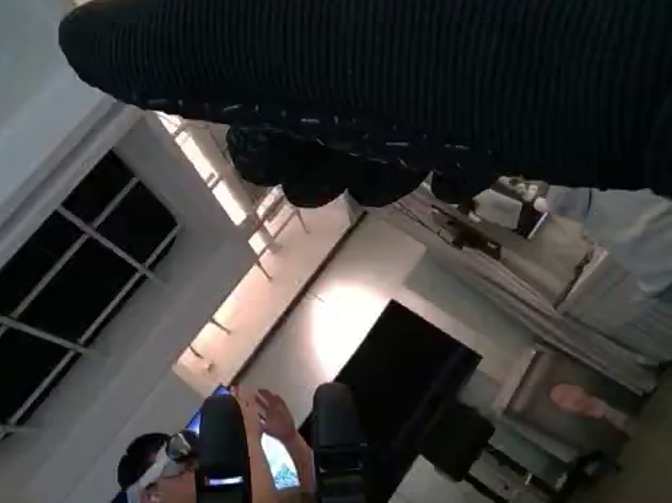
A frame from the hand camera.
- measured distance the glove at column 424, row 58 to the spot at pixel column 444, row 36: 0.3cm.
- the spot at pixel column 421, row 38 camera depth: 6.3cm.
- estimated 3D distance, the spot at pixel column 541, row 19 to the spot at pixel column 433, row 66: 1.2cm.
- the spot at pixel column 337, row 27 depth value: 6.5cm.
